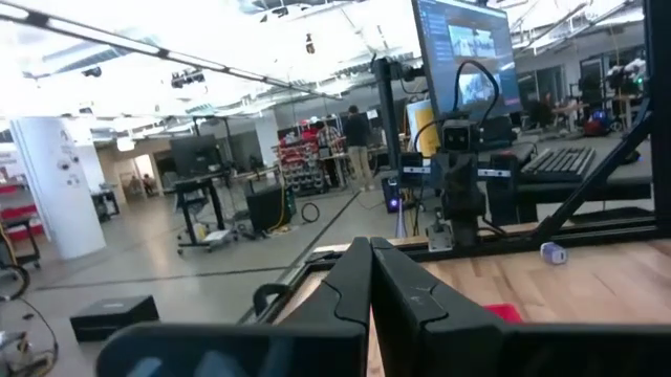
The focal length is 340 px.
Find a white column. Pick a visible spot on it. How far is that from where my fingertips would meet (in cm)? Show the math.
Where the fingertips would meet: pixel (370, 251), depth ≈ 11.0 cm
White column: pixel (43, 139), depth ≈ 436.0 cm
Ahead = object depth - fingertip depth = 436.0 - 11.0 = 425.0 cm
Right of the fingertips ≈ -384.4 cm
Down from the fingertips ≈ -69.4 cm
Distance = sqrt(ahead^2 + right^2 + down^2) = sqrt(425.0^2 + (-384.4)^2 + (-69.4)^2) = 577.2 cm
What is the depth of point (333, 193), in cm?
559.3
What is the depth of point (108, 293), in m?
3.348
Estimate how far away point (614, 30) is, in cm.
448.1
